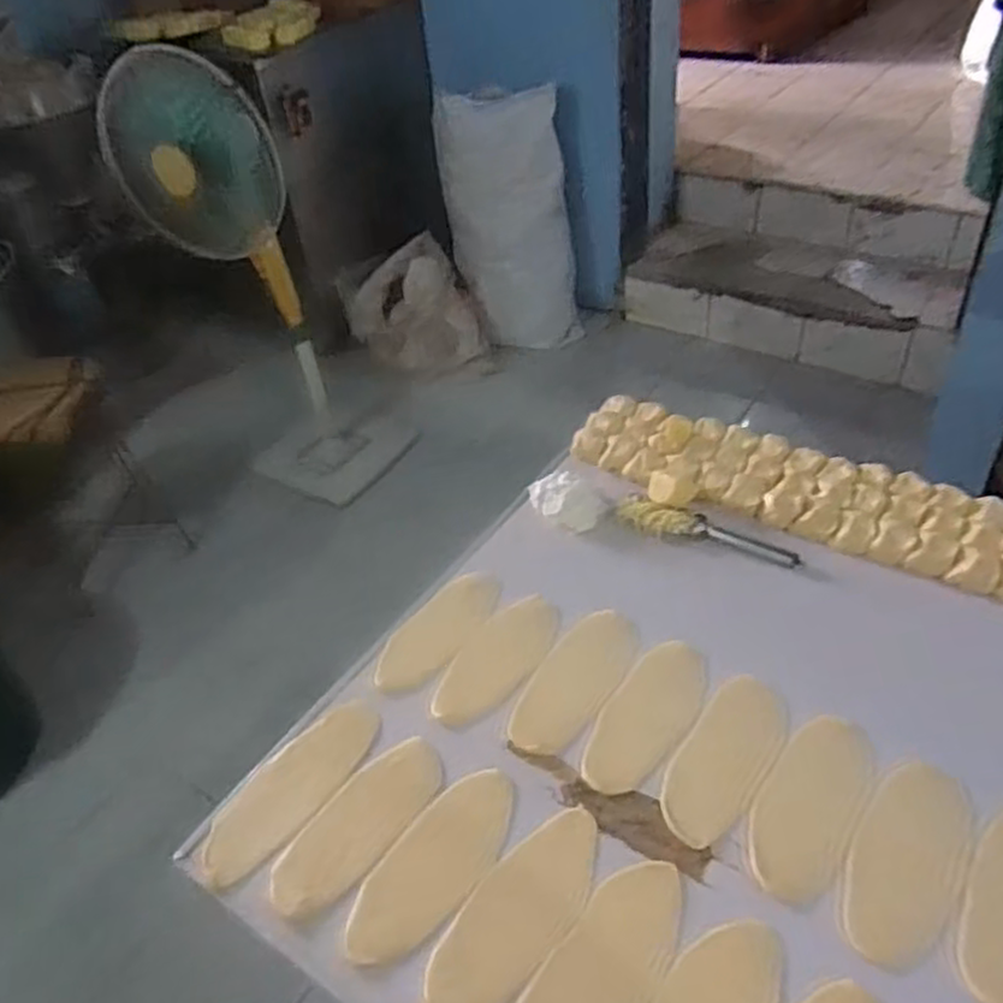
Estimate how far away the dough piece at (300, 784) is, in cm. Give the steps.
Edge pixels: (367, 705), (201, 880)
Actual size across the line of sight ≈ 22.8 cm
Size in the image = √((367 − 201)² + (880 − 705)²) = 241 px
Focal length ≈ 830 px
Depth = focal length × actual size / size in the image = 830 × 22.8 / 241 = 78.5 cm
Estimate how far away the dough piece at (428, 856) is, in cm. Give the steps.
Edge pixels: (508, 778), (351, 962)
Actual size across the line of sight ≈ 20.3 cm
Size in the image = √((508 − 351)² + (962 − 778)²) = 242 px
Depth = focal length × actual size / size in the image = 830 × 20.3 / 242 = 69.6 cm
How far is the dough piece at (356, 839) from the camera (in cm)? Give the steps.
Edge pixels: (430, 745), (279, 913)
Actual size across the line of sight ≈ 20.3 cm
Size in the image = √((430 − 279)² + (913 − 745)²) = 226 px
Depth = focal length × actual size / size in the image = 830 × 20.3 / 226 = 74.6 cm
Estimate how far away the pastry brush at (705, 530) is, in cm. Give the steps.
Edge pixels: (615, 508), (800, 558)
Actual size across the line of sight ≈ 22.4 cm
Size in the image = √((800 − 615)² + (558 − 508)²) = 192 px
Depth = focal length × actual size / size in the image = 830 × 22.4 / 192 = 96.8 cm
